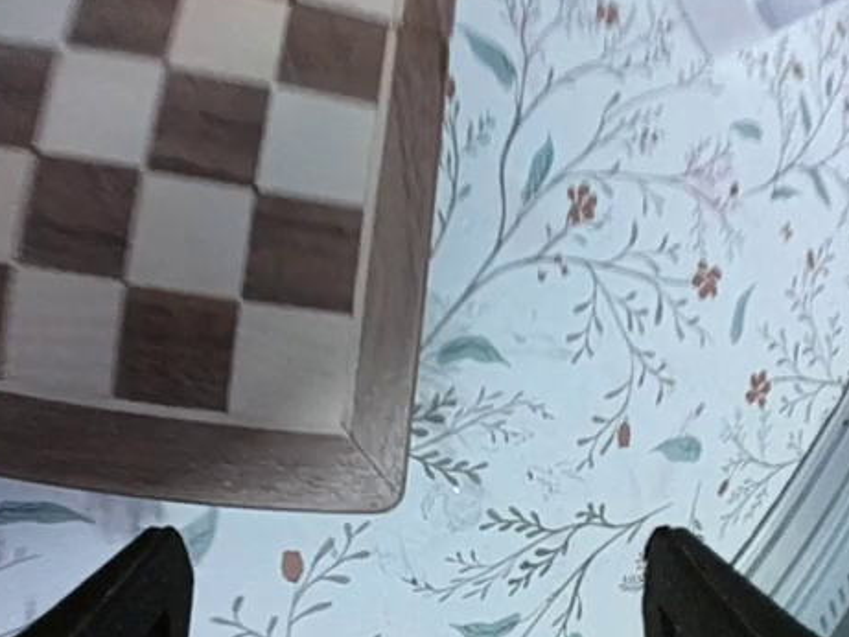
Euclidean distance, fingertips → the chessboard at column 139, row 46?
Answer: around 143 millimeters
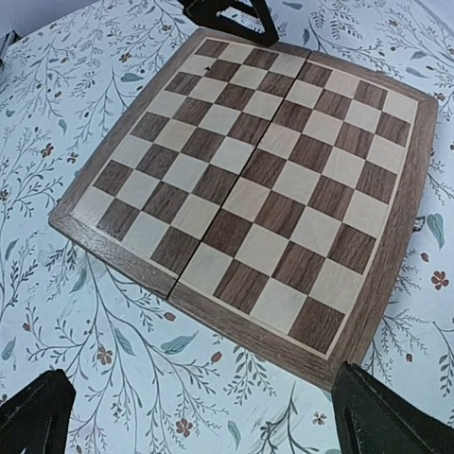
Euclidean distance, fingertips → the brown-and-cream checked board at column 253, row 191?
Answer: around 177 millimeters
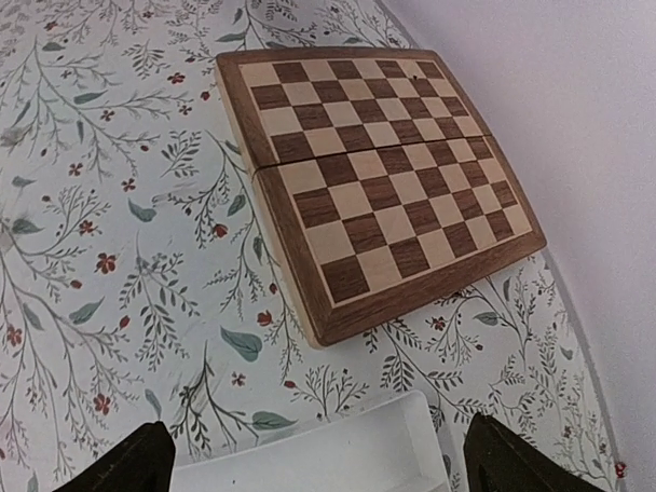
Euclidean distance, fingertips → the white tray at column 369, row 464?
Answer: around 195 millimeters
